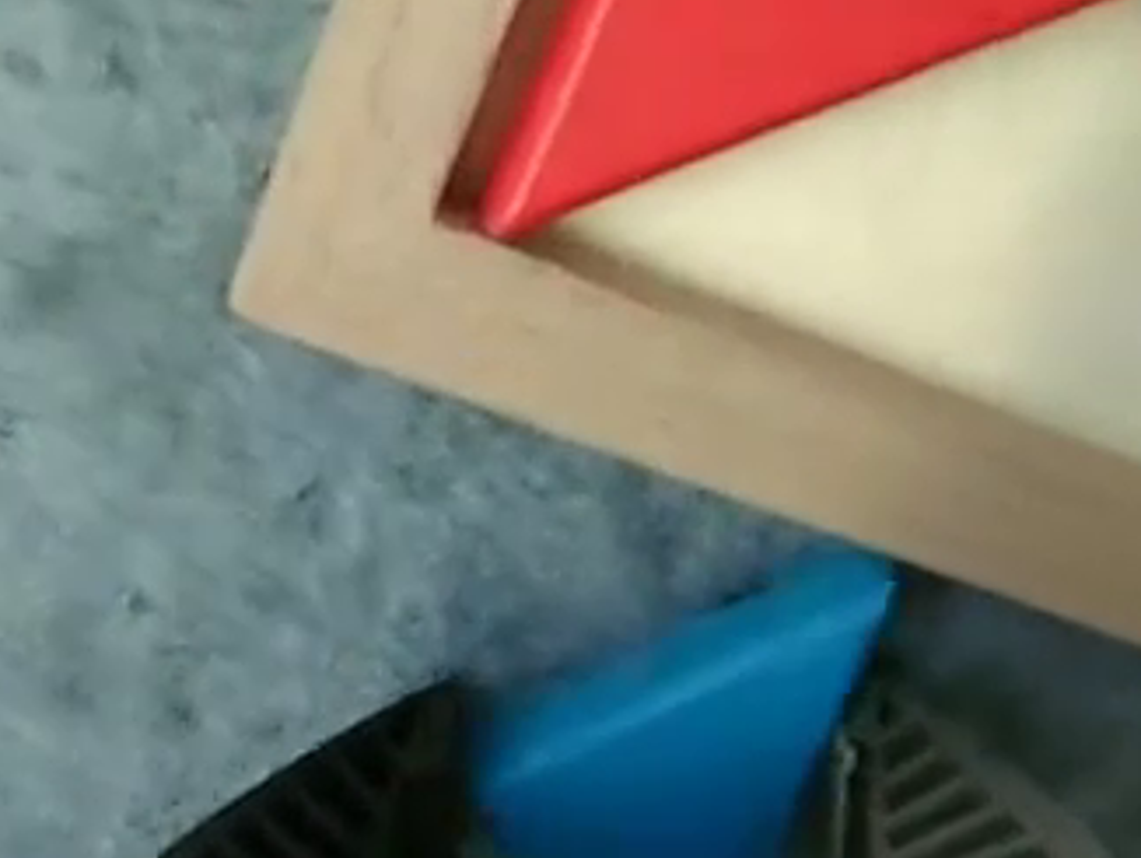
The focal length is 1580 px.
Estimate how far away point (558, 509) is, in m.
0.112
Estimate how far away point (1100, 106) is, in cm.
9.9
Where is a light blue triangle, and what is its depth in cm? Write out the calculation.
Position in the image: (645, 775)
Edge pixels: (496, 707), (789, 825)
Span in the image = √((789 − 496)² + (825 − 707)²) = 316 px
True span ≈ 2.3 cm
Depth = focal length × true span / span in the image = 1580 × 2.3 / 316 = 11.5 cm
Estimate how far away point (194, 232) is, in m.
0.102
